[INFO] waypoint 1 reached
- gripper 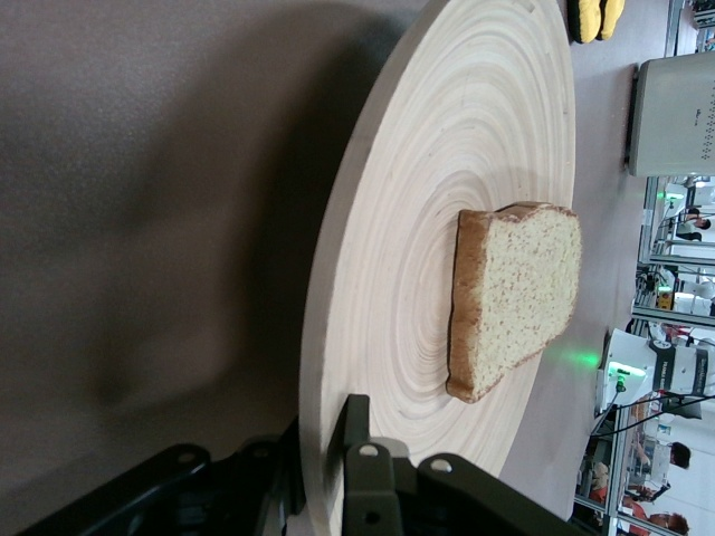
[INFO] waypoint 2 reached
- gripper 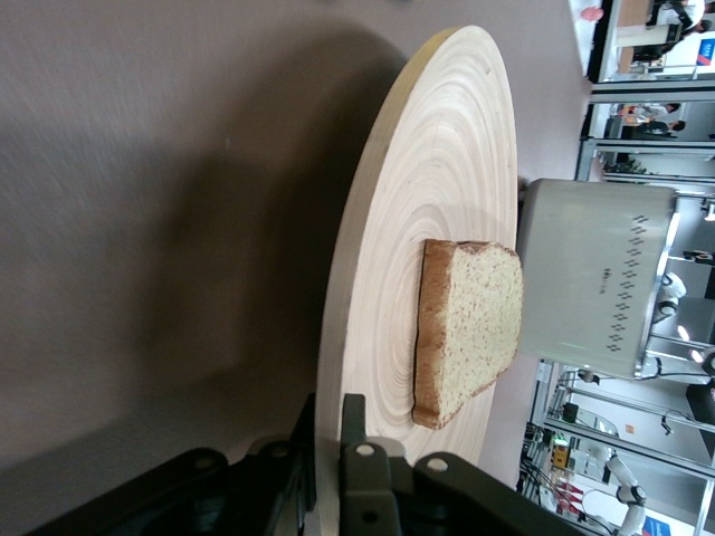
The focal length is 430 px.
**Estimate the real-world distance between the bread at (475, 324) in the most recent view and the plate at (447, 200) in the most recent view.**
The distance from the bread at (475, 324) in the most recent view to the plate at (447, 200) in the most recent view is 0.083 m.

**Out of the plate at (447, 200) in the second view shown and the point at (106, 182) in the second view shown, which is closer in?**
Looking at the plate at (447, 200) in the second view shown and the point at (106, 182) in the second view shown, what sits nearer the lens is the point at (106, 182) in the second view shown.

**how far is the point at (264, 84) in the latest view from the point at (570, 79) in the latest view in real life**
Measured point to point, the point at (570, 79) in the latest view and the point at (264, 84) in the latest view are 0.866 m apart.

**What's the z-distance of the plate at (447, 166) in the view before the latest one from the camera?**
The estimated depth of the plate at (447, 166) in the view before the latest one from the camera is 0.207 m.

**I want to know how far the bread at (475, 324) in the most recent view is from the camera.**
The bread at (475, 324) in the most recent view sits 0.281 m from the camera.

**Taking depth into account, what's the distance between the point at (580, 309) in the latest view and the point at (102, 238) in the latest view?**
The segment joining the point at (580, 309) in the latest view and the point at (102, 238) in the latest view has a length of 0.562 m.

